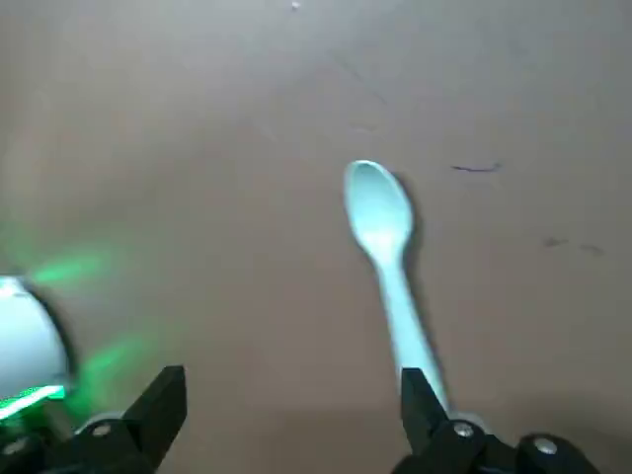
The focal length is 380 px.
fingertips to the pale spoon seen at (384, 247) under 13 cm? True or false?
True
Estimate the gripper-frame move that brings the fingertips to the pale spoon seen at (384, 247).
4.5 cm right, 4.4 cm up and 5.7 cm forward
